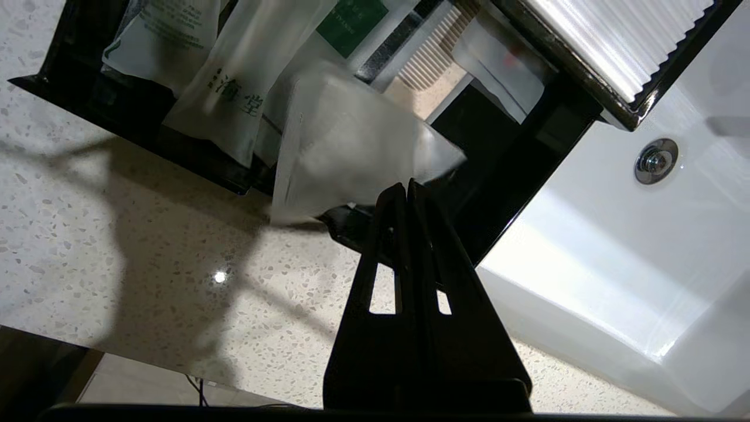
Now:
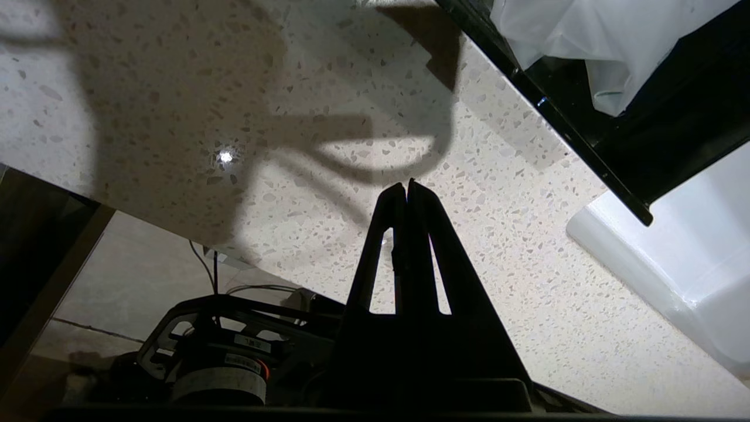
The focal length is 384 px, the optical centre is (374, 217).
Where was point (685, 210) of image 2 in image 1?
[610, 269]
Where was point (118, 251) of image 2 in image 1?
[110, 390]
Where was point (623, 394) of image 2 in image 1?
out of view
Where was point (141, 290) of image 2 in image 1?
out of view
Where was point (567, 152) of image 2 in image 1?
hidden
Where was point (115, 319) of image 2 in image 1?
out of view
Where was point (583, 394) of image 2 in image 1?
out of view
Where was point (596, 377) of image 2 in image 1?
out of view
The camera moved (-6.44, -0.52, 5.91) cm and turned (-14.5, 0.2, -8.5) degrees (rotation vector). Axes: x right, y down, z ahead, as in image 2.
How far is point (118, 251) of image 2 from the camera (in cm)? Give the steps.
Same point in image 1: (110, 390)
Lens distortion: small
With the camera's turn undone = (110, 390) rotated by (14.5, -0.2, 8.5) degrees = (111, 246)
Parallax in x = 111 - 118 = -7 px, too small to triangulate
Estimated depth ≈ 112.6 cm
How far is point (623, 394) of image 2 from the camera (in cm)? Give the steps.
Same point in image 1: out of view, so can't triangulate
Estimated depth ≈ 43.0 cm
